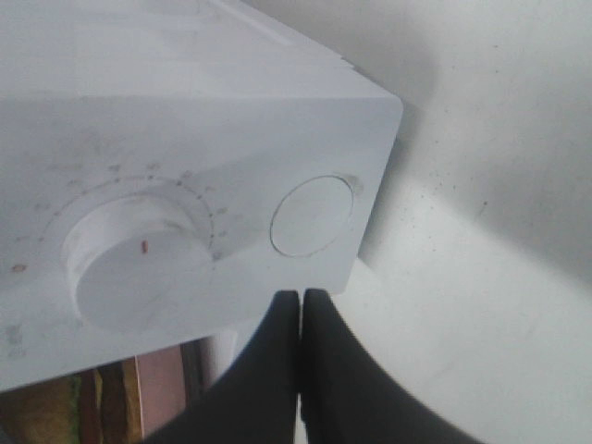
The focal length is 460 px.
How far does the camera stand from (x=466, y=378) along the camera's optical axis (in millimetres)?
174

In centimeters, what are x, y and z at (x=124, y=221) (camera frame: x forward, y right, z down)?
(11.6, -4.3, 0.4)

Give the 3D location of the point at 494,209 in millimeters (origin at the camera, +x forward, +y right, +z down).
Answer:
(155, 66, 2)

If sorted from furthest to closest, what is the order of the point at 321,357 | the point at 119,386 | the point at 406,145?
the point at 119,386 > the point at 406,145 > the point at 321,357

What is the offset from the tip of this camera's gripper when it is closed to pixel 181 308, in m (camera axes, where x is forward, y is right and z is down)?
(0.014, -0.033, -0.001)

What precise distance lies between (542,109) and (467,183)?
3.5 cm

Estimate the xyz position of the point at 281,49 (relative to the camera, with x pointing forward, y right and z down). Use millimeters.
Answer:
(180, -6, -60)

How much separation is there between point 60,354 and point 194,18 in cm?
14.0

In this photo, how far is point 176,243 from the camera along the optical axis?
120 millimetres

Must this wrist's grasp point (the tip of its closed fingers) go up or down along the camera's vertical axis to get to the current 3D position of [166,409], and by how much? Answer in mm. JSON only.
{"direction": "down", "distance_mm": 84}

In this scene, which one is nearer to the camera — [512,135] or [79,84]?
[79,84]

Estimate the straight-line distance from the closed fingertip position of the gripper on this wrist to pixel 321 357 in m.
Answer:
0.035

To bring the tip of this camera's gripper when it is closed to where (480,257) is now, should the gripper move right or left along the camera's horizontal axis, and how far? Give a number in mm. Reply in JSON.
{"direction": "right", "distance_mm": 64}

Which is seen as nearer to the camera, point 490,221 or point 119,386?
point 490,221

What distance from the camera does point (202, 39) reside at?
0.554 ft

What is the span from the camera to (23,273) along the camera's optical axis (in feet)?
0.398

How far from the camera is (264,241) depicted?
0.159m

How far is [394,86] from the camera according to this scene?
187 millimetres

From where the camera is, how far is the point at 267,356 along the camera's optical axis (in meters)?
0.084

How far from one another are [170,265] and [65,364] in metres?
0.057

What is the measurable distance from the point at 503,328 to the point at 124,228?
0.414 feet

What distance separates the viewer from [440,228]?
0.176 meters

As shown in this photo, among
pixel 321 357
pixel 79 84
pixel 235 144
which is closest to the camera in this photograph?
pixel 321 357

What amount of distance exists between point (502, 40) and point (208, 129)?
0.095m

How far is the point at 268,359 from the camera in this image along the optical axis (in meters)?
0.083

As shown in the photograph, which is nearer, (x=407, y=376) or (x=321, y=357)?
(x=321, y=357)

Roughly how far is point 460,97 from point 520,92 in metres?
0.022
